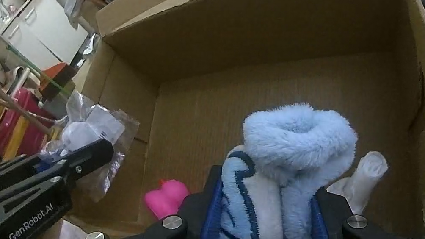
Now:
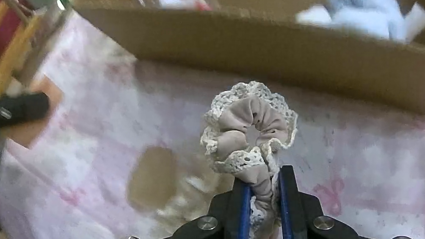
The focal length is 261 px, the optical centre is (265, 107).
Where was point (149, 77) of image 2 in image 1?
out of view
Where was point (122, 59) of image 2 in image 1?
hidden
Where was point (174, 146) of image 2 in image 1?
out of view
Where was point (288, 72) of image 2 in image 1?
out of view
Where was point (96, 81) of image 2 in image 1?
out of view
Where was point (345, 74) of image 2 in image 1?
out of view
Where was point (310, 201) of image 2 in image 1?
on the gripper
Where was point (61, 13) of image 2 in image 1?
hidden
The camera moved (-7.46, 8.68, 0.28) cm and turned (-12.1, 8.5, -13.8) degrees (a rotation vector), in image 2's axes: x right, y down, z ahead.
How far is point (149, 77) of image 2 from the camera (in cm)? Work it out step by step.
Match in image 1: out of view, so can't triangulate
Depth by eye ≈ 21.7 cm
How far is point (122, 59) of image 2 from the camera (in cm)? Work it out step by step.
Match in image 1: hidden, so can't triangulate
Depth by eye ≈ 22.8 cm
